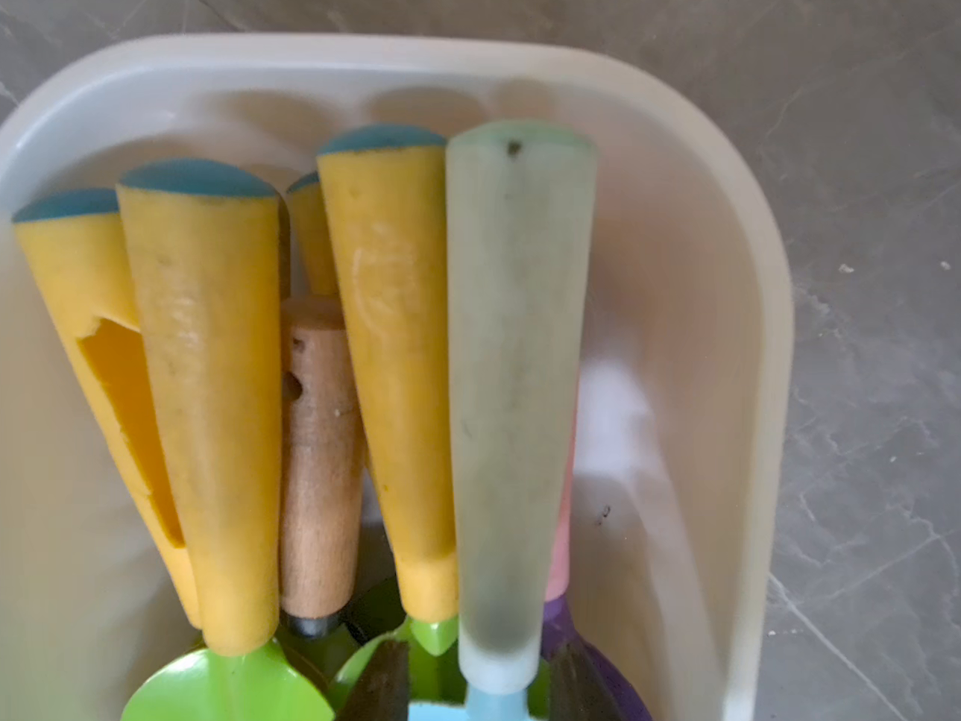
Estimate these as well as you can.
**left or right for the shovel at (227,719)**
left

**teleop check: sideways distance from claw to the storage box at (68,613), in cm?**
left 10.1 centimetres

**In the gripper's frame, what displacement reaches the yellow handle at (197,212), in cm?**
left 4.6 centimetres, up 7.4 centimetres, forward 2.4 centimetres

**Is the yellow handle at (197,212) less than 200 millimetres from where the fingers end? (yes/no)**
yes

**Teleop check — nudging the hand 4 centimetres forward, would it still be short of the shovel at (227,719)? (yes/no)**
no

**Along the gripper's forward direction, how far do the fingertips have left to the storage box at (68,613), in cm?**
about 2.5 centimetres

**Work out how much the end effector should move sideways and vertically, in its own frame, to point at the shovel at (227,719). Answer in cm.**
left 6.5 centimetres, down 4.7 centimetres

